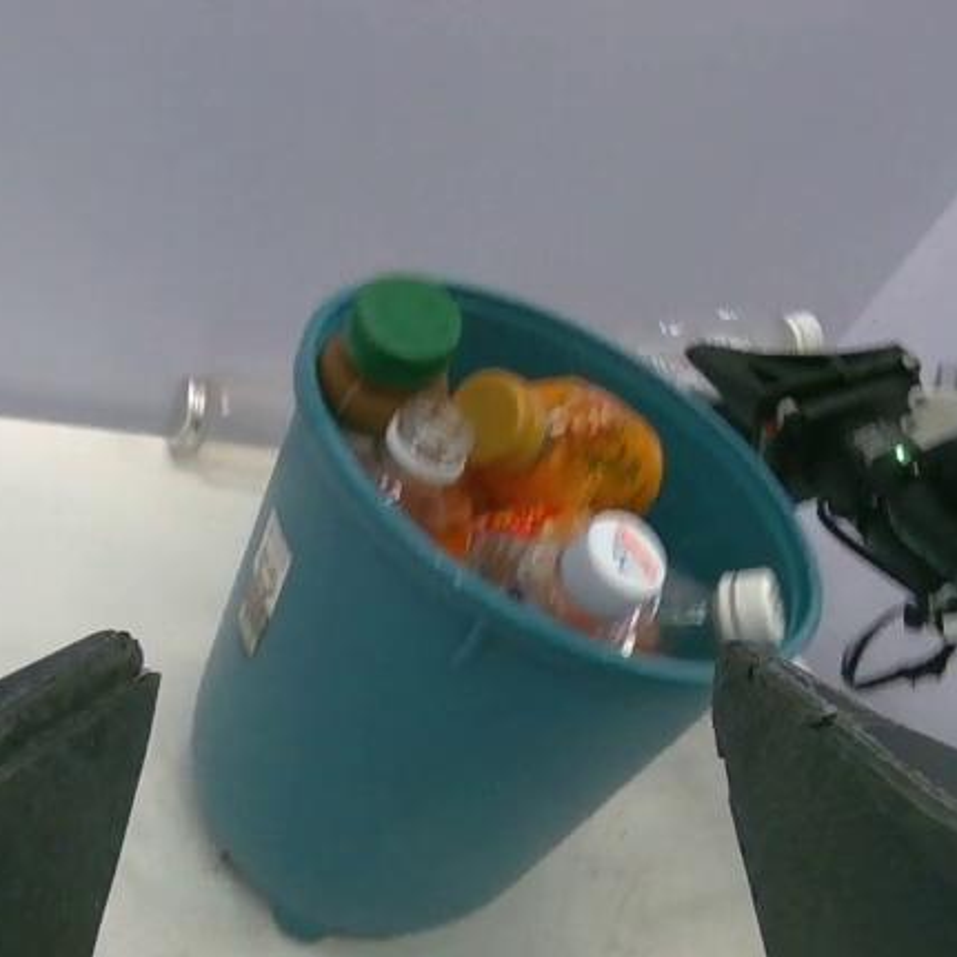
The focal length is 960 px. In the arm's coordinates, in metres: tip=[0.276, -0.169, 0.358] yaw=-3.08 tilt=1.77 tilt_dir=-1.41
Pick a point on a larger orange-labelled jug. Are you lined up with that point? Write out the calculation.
Larger orange-labelled jug: pixel (587, 445)
Spot straight below the gripper: below the image
Offset right in the image ≈ 0.102 m
Offset up in the image ≈ 0.246 m
Image right, in the arm's axes = (cos(yaw), sin(yaw)) = (cos(-3.08), sin(-3.08)) = (-0.998, -0.062)
Image up, in the arm's axes = (-sin(yaw), cos(yaw)) = (0.062, -0.998)
Move = offset right × image right + offset up × image up = 0.102 × (-0.998, -0.062) + 0.246 × (0.062, -0.998) = (-0.087, -0.252) m
Goal = tip + move = (0.276, -0.169) + (-0.087, -0.252) = (0.189, -0.421) m
Length of the move = √((-0.087)² + (-0.252)²) = 0.267 m
Lined up (within 0.02 m)? 0.267 ≥ 0.02, so no
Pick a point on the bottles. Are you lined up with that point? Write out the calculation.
Bottles: pixel (522, 476)
Spot straight below the gripper: below the image
Offset right in the image ≈ 0.077 m
Offset up in the image ≈ 0.225 m
Image right, in the arm's axes = (cos(yaw), sin(yaw)) = (cos(-3.08), sin(-3.08)) = (-0.998, -0.062)
Image up, in the arm's axes = (-sin(yaw), cos(yaw)) = (0.062, -0.998)
Move = offset right × image right + offset up × image up = 0.077 × (-0.998, -0.062) + 0.225 × (0.062, -0.998) = (-0.063, -0.229) m
Goal = tip + move = (0.276, -0.169) + (-0.063, -0.229) = (0.213, -0.398) m
Length of the move = √((-0.063)² + (-0.229)²) = 0.238 m
Lined up (within 0.02 m)? 0.238 ≥ 0.02, so no
